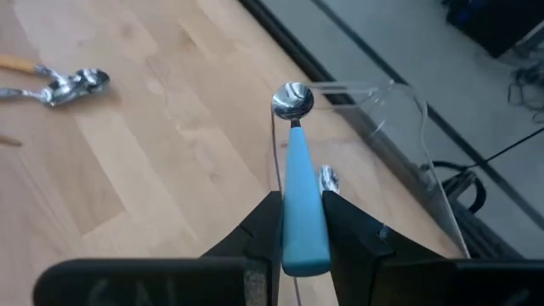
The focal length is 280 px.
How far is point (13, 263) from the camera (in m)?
0.259
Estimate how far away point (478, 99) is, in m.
1.756
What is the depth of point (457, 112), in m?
1.687
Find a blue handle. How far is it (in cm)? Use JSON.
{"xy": [307, 252], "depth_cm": 7.8}
